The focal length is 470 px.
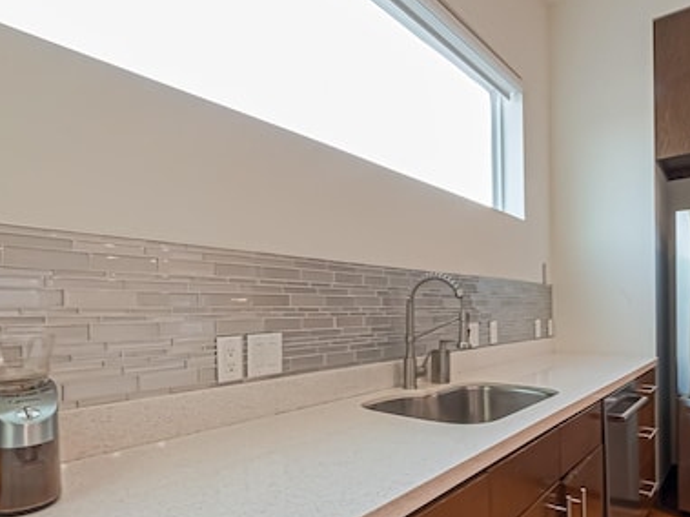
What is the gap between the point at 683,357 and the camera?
7.39 feet

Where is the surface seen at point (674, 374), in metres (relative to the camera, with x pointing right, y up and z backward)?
(1.88, -0.67, -2.57)

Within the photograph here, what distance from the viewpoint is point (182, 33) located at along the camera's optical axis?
1.23 m

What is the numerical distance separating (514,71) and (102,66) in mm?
2223

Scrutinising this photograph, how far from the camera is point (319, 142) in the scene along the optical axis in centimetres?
141

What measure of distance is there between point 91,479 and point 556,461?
3.37 ft

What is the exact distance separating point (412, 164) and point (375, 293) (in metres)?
0.67

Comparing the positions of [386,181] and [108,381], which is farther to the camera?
[386,181]

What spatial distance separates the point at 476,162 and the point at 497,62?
0.49 meters

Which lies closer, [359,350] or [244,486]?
[244,486]

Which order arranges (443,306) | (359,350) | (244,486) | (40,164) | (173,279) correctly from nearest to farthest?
(244,486) < (40,164) < (173,279) < (359,350) < (443,306)

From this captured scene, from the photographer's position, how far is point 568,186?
2.90 metres

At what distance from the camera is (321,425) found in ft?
3.56

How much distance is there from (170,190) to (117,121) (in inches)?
6.2

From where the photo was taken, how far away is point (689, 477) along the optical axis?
86.3 inches

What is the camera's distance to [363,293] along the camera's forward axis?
1505mm

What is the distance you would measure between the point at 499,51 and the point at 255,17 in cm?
152

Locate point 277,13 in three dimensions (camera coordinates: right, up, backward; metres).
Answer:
(-0.20, 0.71, -1.50)

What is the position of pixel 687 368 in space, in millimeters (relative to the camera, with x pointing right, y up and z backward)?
(1700, -554, -2234)

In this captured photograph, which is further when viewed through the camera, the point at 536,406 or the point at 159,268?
the point at 536,406

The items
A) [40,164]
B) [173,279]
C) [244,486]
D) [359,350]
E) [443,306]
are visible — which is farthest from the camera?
[443,306]

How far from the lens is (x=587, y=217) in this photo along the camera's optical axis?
2.81 metres

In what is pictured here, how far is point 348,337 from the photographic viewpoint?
56.7 inches
